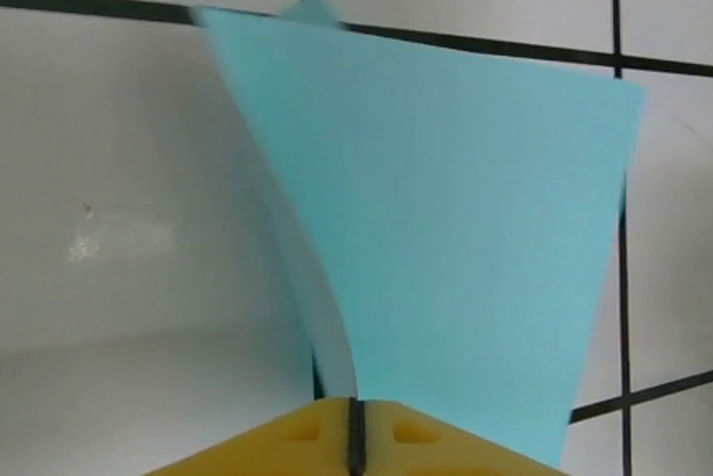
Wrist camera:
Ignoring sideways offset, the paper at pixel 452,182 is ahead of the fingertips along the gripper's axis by 0.07 m.
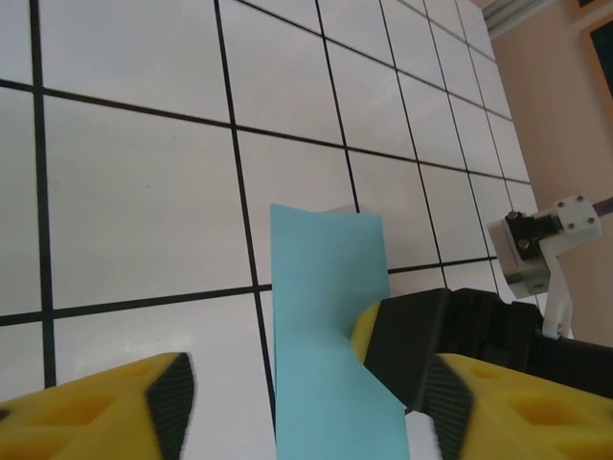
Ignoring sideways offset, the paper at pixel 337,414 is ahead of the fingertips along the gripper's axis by 0.09 m.
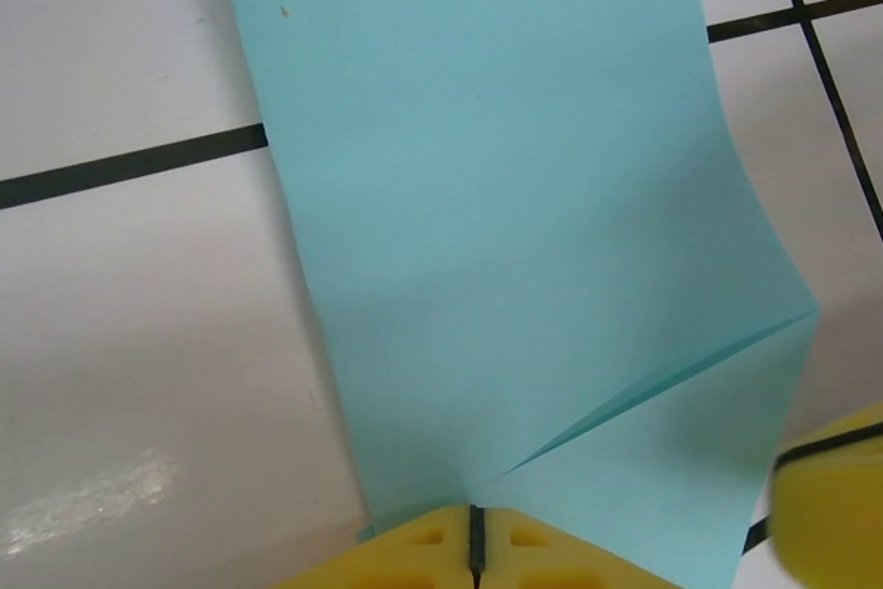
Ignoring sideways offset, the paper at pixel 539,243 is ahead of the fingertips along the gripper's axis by 0.03 m.
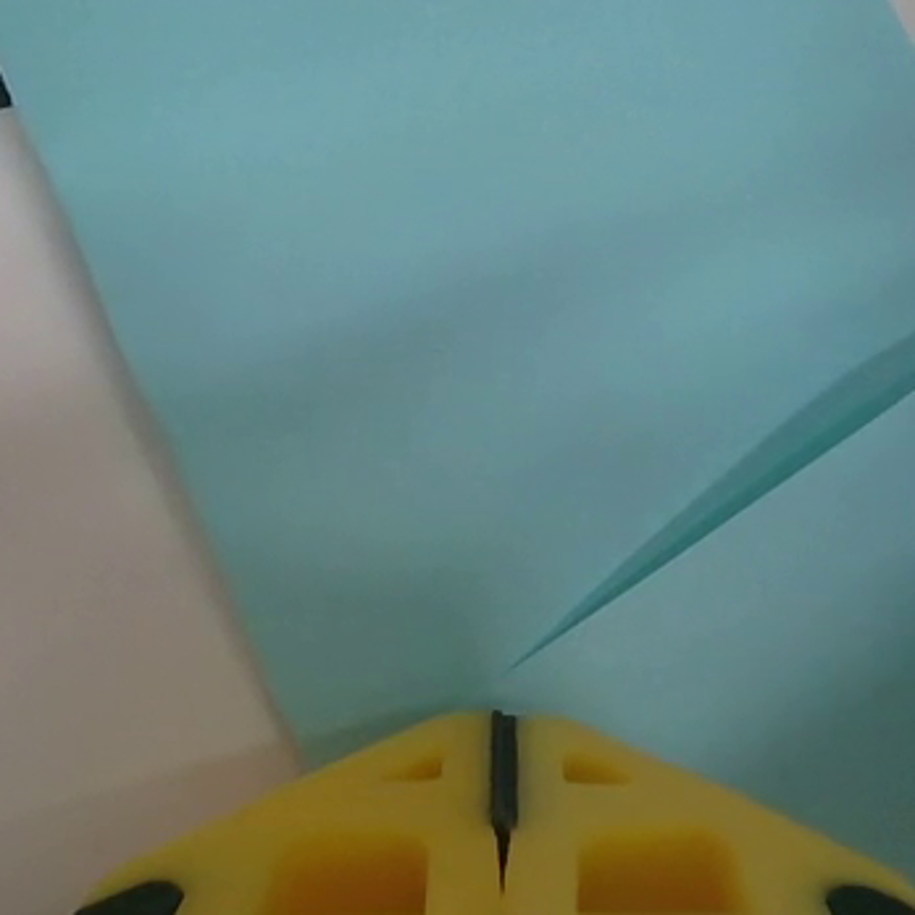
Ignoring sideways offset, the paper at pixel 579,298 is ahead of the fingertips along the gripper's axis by 0.03 m.
